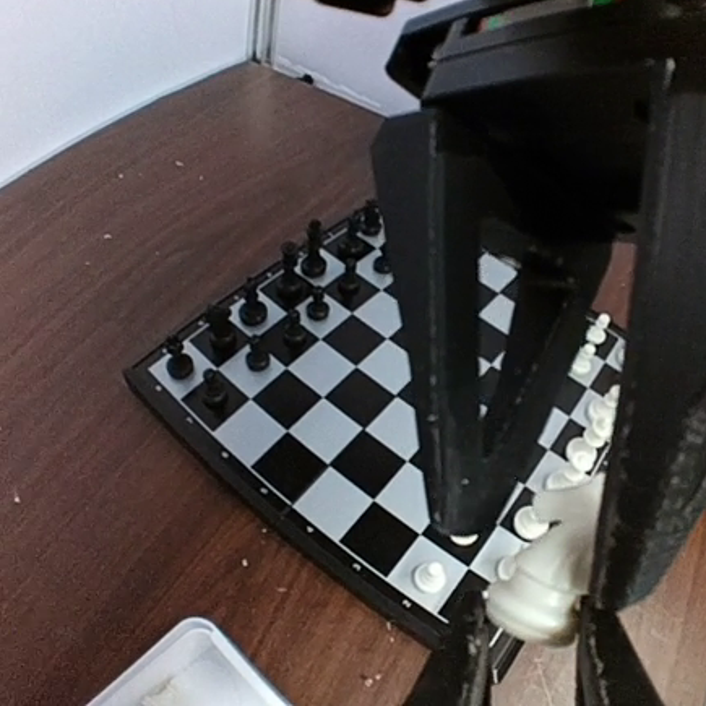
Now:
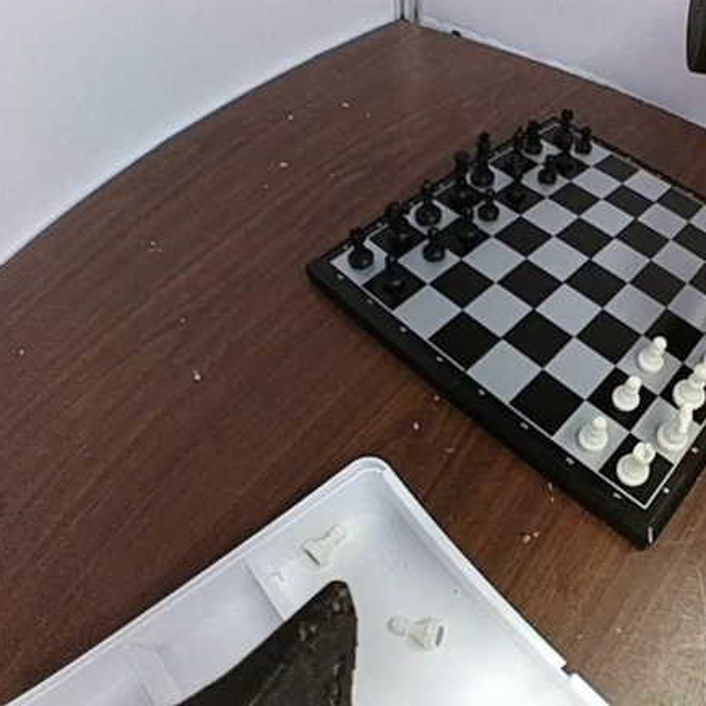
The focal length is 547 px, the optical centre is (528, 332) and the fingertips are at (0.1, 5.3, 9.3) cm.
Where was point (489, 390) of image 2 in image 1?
[317, 526]
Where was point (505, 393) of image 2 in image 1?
[334, 530]
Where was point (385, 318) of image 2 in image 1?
[205, 441]
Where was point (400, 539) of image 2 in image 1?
[238, 690]
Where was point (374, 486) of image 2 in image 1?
[202, 644]
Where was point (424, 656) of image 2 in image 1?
out of view
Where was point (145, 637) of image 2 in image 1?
out of view
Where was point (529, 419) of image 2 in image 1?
[361, 559]
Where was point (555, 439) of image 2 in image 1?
[390, 580]
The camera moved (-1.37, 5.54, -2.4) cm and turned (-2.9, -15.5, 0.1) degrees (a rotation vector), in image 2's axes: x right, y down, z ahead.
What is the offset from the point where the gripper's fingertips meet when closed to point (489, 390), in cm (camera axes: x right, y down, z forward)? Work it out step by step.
Same point in image 1: (317, 526)
Lens distortion: too large to triangulate
Depth ≈ 31.0 cm
Right of the camera = (x − centre x) × depth / focal length = (489 − 528) × 31.0 / 547 = -2.2 cm
Down from the camera = (y − centre y) × depth / focal length = (390 − 332) × 31.0 / 547 = 3.3 cm
From the fingertips = (right, down, depth) − fingertips = (-2.2, 3.3, 31.0) − (0.1, 5.3, 9.3) = (-2.3, -2.0, 21.7) cm
Is that point where the fingertips would close? no
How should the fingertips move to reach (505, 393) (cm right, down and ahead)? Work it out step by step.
Same point in image 1: (334, 530)
Lens distortion: too large to triangulate
Depth ≈ 30.9 cm
Right of the camera = (x − centre x) × depth / focal length = (505 − 528) × 30.9 / 547 = -1.3 cm
Down from the camera = (y − centre y) × depth / focal length = (393 − 332) × 30.9 / 547 = 3.4 cm
From the fingertips = (right, down, depth) − fingertips = (-1.3, 3.4, 30.9) − (0.1, 5.3, 9.3) = (-1.4, -1.9, 21.6) cm
Is that point where the fingertips would close? no
